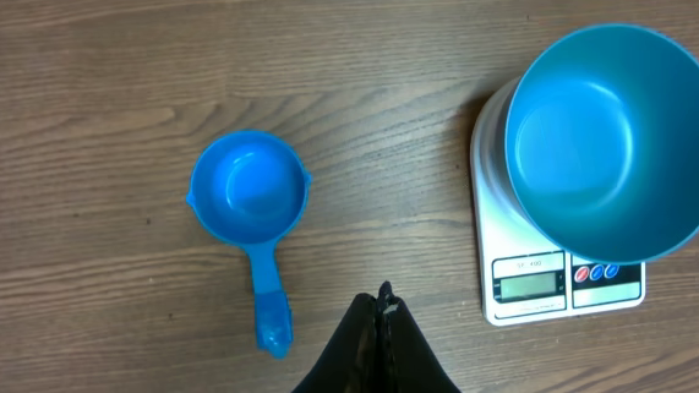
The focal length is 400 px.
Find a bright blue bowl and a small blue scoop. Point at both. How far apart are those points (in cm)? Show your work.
Bright blue bowl: at (617, 140), depth ~ 34.3 cm
Small blue scoop: at (247, 197), depth ~ 34.3 cm
Offset across the image ~ 32.4 cm
Depth offset = 34.3 - 34.3 = 0.0 cm
Total distance = sqrt(offset across the image**2 + depth offset**2) = sqrt(32.4**2 + 0.0**2) = 32.4 cm
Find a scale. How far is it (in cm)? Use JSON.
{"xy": [544, 284], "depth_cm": 35.3}
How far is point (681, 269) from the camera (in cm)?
38.7
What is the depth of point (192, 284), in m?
0.338
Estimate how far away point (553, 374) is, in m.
0.370
